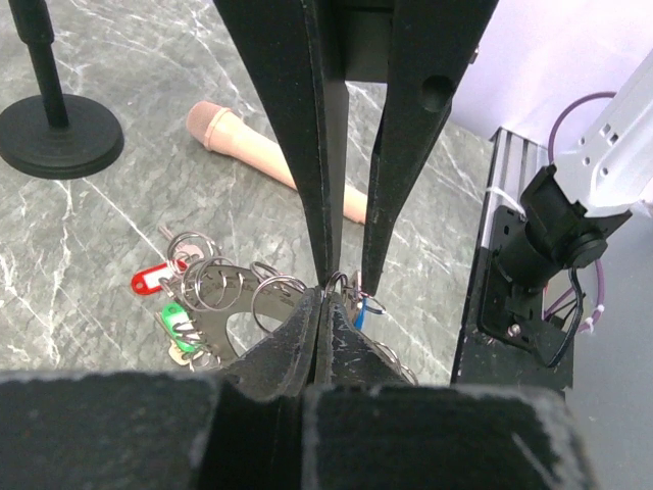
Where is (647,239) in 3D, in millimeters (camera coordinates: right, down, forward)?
(475, -8, 629)

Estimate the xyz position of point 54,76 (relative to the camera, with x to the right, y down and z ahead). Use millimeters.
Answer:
(-239, -149, 394)

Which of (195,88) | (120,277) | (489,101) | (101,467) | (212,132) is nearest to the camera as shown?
(101,467)

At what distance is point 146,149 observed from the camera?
0.474m

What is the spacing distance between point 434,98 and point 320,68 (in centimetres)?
2.8

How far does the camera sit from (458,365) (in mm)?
420

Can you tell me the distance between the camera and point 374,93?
0.659 metres

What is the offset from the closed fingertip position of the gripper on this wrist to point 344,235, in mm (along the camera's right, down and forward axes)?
(20, -29, 328)

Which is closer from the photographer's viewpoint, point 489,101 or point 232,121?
point 232,121

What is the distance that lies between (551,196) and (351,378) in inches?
15.41

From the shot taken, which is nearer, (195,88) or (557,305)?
(557,305)

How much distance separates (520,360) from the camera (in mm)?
438

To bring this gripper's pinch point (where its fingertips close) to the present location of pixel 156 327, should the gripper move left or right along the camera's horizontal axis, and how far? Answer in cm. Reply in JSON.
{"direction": "left", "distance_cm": 13.9}

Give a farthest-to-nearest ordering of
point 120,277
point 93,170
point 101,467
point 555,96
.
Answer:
point 555,96
point 93,170
point 120,277
point 101,467

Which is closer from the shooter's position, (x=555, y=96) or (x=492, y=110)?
(x=555, y=96)

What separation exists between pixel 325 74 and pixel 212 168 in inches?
15.56

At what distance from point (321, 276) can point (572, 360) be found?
1.375 feet

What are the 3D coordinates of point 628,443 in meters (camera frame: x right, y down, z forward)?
(0.295, 0.194, 0.414)

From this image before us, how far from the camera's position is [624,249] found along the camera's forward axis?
597 millimetres

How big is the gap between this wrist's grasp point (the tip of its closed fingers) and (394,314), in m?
0.298

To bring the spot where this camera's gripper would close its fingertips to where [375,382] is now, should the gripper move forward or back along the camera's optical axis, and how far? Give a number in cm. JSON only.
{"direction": "back", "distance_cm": 7.3}

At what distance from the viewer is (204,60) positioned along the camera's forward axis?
591mm

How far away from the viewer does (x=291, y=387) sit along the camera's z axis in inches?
2.84

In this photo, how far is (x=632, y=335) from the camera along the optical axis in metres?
0.503

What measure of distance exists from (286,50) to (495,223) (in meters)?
0.497

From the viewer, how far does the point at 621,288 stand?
21.52 inches

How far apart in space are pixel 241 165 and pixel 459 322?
29.1 centimetres
